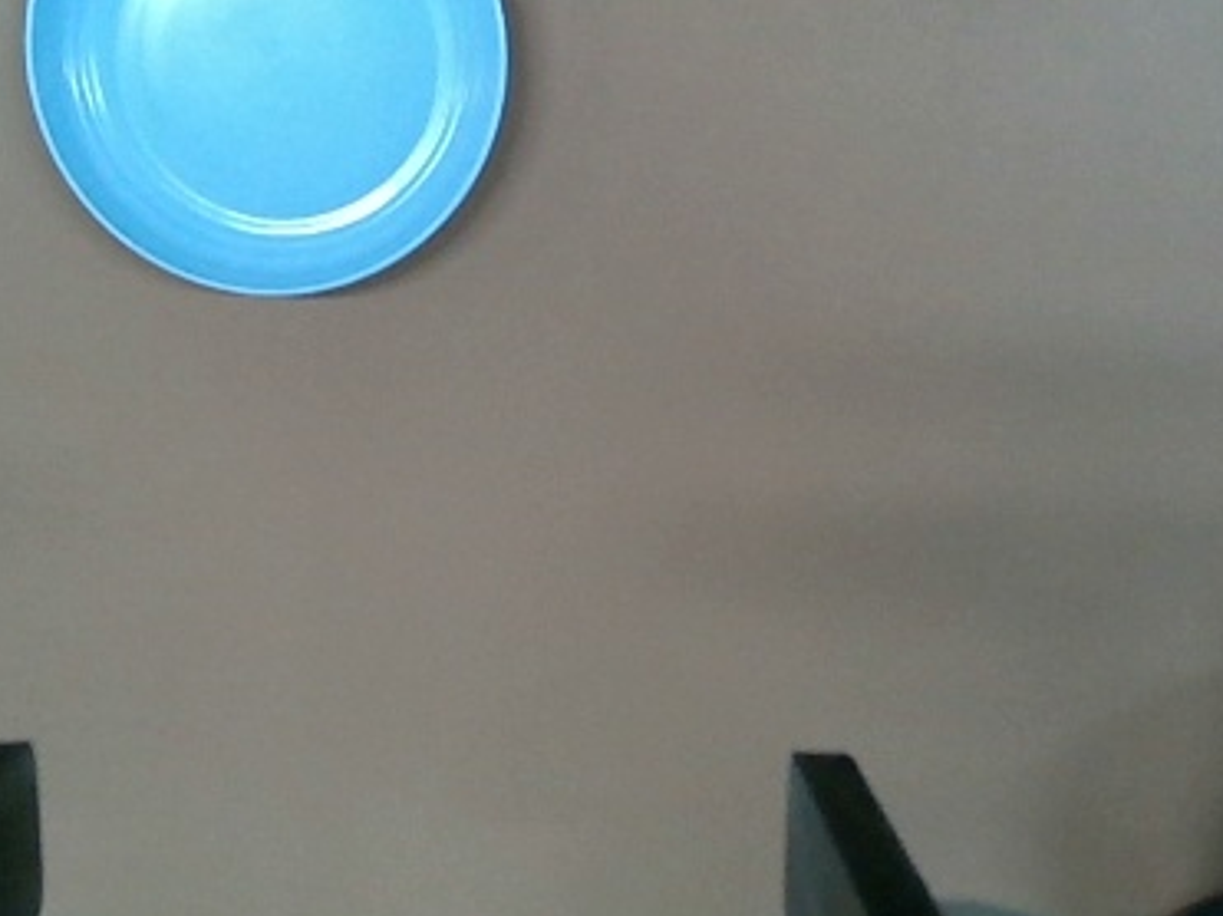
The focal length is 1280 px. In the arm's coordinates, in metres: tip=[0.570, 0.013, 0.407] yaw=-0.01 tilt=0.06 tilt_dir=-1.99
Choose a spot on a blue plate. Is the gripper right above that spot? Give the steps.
Blue plate: at (268, 54)
Spot straight below the gripper: (499, 292)
Error right in the image ≈ -0.097 m
Error up in the image ≈ 0.105 m
Image right, in the arm's axes = (cos(yaw), sin(yaw)) = (cos(-0.01), sin(-0.01)) = (1.000, -0.010)
Image up, in the arm's axes = (-sin(yaw), cos(yaw)) = (0.010, 1.000)
Move = error right × image right + error up × image up = -0.097 × (1.000, -0.010) + 0.105 × (0.010, 1.000) = (-0.096, 0.106) m
Goal = tip + move = (0.570, 0.013) + (-0.096, 0.106) = (0.474, 0.119) m
Length of the move = √((-0.096)² + 0.106²) = 0.143 m
Lined up (within 0.02 m)? 0.143 ≥ 0.02, so no
